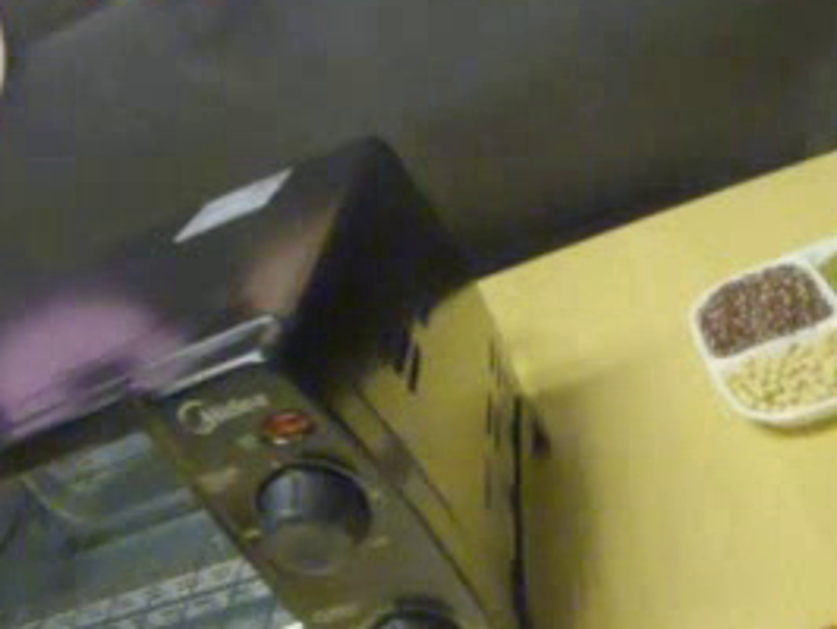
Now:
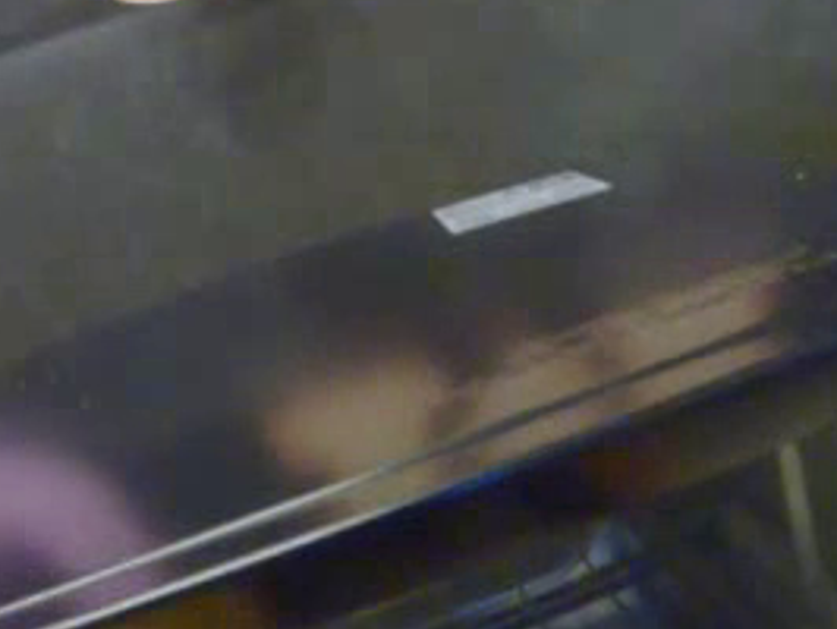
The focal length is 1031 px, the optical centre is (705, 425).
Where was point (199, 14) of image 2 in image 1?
out of view
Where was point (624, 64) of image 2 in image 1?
out of view
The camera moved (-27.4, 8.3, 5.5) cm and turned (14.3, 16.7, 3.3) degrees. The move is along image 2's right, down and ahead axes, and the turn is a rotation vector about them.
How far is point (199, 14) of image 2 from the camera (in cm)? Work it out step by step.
Same point in image 1: out of view, so can't triangulate
Estimated depth ≈ 47.5 cm
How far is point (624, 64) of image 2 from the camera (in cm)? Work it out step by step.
Same point in image 1: out of view, so can't triangulate
Estimated depth ≈ 58.6 cm
